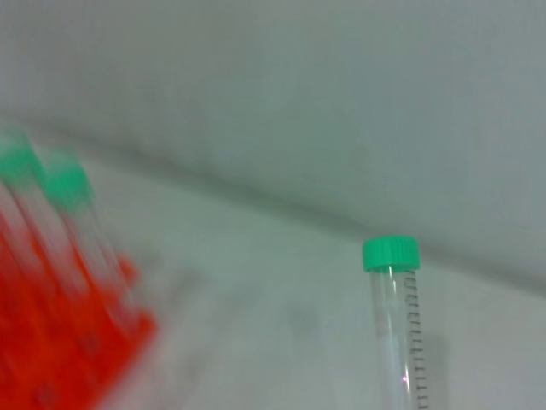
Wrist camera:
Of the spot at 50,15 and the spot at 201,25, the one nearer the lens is the spot at 201,25.
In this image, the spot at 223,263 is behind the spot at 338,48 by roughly 5.2 centimeters.
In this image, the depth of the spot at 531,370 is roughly 27.8 centimeters.
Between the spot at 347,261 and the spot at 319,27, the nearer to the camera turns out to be the spot at 319,27.
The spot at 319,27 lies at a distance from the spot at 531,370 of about 21.8 centimeters.
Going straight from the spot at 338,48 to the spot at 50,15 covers 22.4 centimeters.
